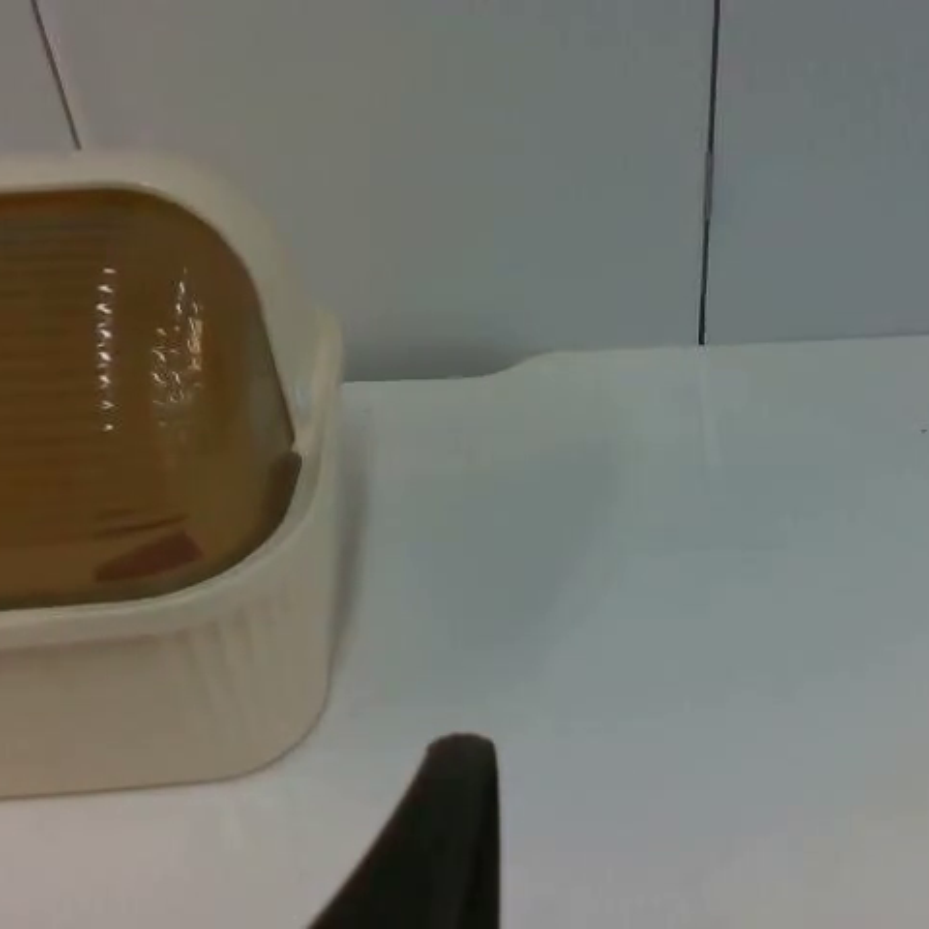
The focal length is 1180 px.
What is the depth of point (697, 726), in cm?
56.9
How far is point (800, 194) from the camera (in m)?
0.760
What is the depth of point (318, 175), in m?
0.754
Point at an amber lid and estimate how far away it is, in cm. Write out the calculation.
Position in the image: (101, 430)
Endpoints: (100, 190), (100, 600)
Size in pixels = 600 − 190 = 410 px
True size ≈ 16.4 cm
Distance from the camera = focal length × true size / size in pixels = 1180 × 16.4 / 410 = 47.2 cm
